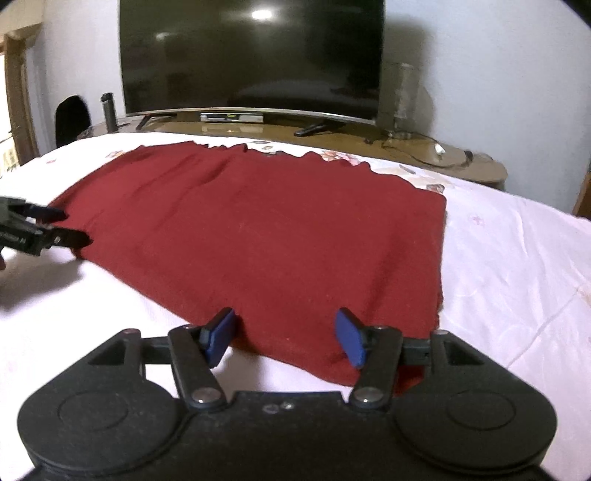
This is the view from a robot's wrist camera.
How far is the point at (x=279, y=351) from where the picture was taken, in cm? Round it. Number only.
13

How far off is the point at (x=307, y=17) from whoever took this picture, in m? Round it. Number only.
0.62

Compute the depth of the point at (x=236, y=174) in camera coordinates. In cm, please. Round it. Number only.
29

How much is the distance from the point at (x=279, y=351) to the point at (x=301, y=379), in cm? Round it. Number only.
2

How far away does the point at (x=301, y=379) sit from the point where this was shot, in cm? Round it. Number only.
13

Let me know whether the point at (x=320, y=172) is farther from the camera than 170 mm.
Yes.

